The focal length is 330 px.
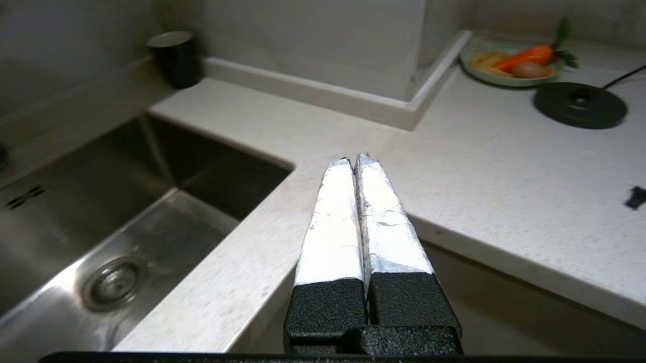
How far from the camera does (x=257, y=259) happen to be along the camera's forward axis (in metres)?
0.387

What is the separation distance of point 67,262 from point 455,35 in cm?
88.4

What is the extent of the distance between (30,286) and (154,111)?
374 millimetres

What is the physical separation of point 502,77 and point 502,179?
0.910 feet

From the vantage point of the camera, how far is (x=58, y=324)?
1.791 ft

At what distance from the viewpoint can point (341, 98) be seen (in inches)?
22.77

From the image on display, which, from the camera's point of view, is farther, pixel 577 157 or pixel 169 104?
pixel 169 104

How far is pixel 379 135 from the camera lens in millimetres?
547

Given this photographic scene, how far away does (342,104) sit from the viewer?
0.586m

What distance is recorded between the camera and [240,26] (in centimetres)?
60.5

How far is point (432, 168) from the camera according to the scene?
0.483 metres

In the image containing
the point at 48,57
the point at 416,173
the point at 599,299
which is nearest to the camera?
the point at 599,299

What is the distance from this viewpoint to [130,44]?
697 mm

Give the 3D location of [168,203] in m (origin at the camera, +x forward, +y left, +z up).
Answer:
(0.717, 0.337, -0.038)

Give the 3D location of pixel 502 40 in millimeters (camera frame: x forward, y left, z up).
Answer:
(742, -407, 331)

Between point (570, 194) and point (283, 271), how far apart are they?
1.258 feet

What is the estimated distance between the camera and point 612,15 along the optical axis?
63.2 centimetres

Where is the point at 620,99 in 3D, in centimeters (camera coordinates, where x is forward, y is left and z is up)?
(56.4, -51.2, 15.1)

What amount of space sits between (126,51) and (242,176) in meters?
0.400

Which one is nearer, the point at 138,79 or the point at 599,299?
the point at 599,299

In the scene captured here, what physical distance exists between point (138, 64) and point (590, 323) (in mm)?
893

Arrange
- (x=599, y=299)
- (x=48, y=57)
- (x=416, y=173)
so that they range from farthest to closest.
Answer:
(x=48, y=57) > (x=416, y=173) > (x=599, y=299)

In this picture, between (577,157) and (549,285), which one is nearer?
(549,285)
